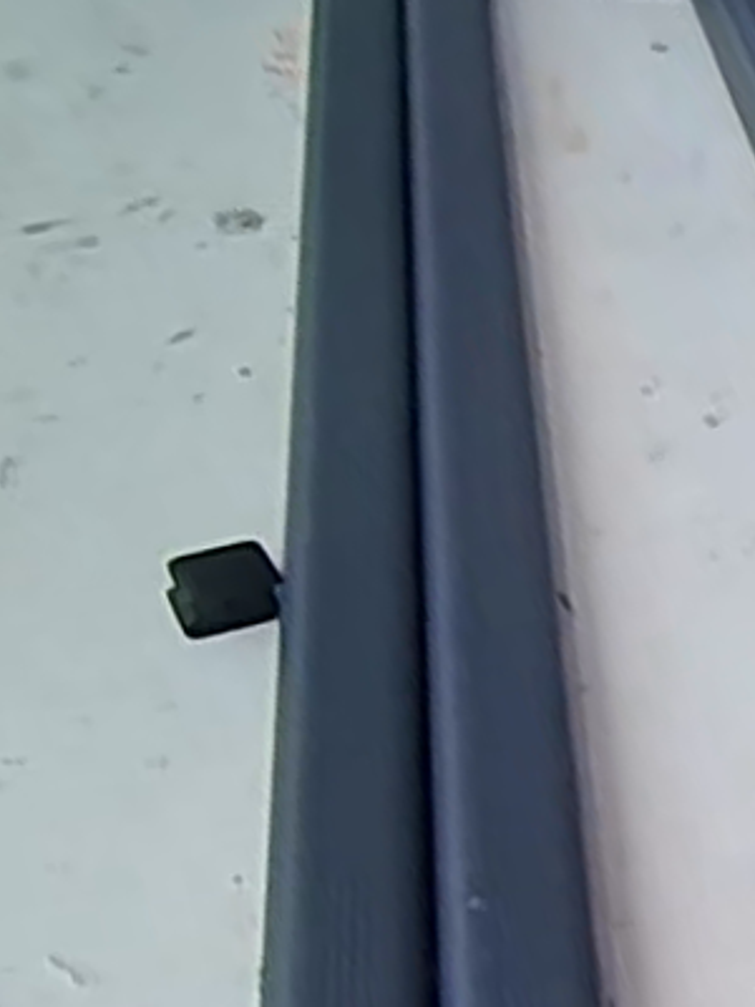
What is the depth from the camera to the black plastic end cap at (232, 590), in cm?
35.3
